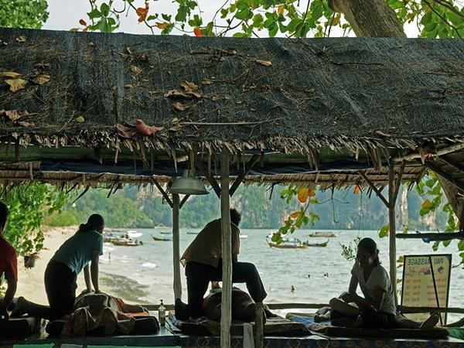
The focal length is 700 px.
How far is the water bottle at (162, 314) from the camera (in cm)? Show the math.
Edges: (162, 299), (162, 326)
Physical span ≈ 22.1 cm
Span in pixels = 326 - 299 = 27 px
Depth = focal length * physical span / span in pixels = 700 * 22.1 / 27 = 573.0 cm
